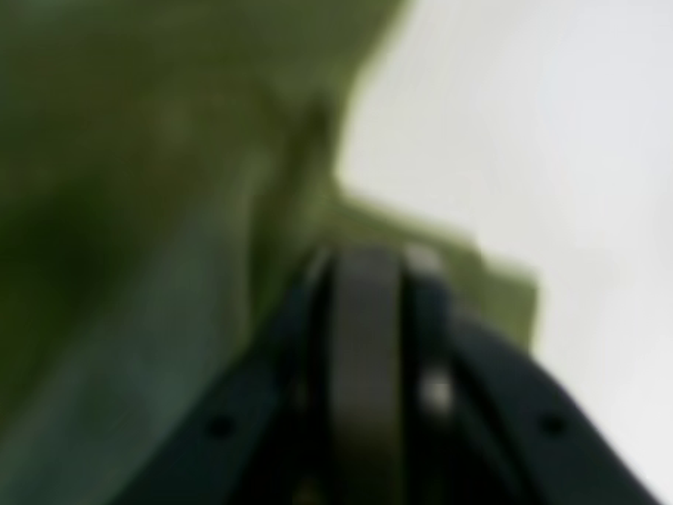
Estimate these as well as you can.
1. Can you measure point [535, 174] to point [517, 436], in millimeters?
Around 115 millimeters.
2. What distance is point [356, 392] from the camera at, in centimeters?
Around 8.8 centimeters.
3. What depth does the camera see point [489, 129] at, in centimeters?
Around 18.9 centimeters.
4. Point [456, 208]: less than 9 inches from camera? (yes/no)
Yes.
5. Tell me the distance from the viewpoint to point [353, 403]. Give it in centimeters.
Around 8.7 centimeters.
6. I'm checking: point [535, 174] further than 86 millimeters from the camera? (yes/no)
Yes.
